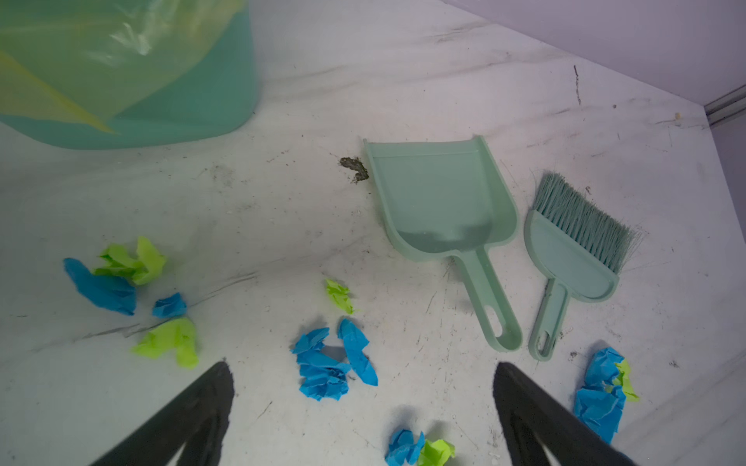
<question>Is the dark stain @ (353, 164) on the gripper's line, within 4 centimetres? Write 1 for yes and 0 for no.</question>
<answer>1</answer>
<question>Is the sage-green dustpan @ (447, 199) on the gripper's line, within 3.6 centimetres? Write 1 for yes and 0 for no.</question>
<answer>0</answer>
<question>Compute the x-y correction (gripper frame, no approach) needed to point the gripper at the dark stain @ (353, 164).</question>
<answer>You'd move 1.0 centimetres left and 2.4 centimetres up.</answer>
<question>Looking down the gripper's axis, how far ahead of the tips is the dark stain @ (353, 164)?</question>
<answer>Something like 20.5 centimetres.</answer>
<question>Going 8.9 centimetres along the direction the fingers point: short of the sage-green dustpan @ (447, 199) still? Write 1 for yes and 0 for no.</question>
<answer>1</answer>
